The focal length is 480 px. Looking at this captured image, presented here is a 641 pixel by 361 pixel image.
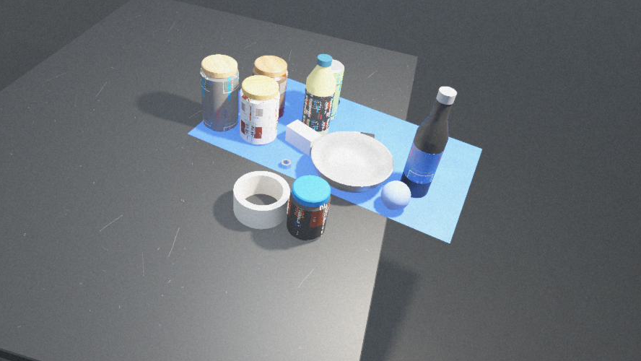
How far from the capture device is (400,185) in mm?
889

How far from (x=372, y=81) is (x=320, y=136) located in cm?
34.0

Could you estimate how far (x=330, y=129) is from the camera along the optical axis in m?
1.08

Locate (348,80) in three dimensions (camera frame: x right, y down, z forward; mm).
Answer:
(73, -261, 1247)

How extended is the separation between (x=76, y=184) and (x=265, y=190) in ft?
1.12

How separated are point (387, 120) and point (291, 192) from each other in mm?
433

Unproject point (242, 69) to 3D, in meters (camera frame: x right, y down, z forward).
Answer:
(-0.198, -0.283, 1.221)

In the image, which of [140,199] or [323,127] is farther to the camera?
[323,127]

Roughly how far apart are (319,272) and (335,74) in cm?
43.9

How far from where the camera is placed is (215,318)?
710 mm

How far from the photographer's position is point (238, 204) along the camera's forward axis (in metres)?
0.83

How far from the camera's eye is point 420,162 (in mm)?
894

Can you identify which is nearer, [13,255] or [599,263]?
[13,255]

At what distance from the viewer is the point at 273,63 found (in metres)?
1.01

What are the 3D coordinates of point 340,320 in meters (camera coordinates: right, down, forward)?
(0.030, 0.215, 0.733)

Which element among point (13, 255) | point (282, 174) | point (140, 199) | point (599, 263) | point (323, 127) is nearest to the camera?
point (13, 255)

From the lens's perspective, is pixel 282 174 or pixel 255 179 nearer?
pixel 255 179

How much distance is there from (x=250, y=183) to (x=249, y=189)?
0.01m

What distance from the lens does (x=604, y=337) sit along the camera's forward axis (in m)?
1.68

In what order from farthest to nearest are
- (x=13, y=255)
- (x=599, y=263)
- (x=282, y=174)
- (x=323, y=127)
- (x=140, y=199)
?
(x=599, y=263) > (x=323, y=127) > (x=282, y=174) > (x=140, y=199) > (x=13, y=255)

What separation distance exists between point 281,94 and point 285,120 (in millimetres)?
69

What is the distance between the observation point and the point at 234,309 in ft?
2.38

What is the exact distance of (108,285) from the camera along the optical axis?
28.63 inches
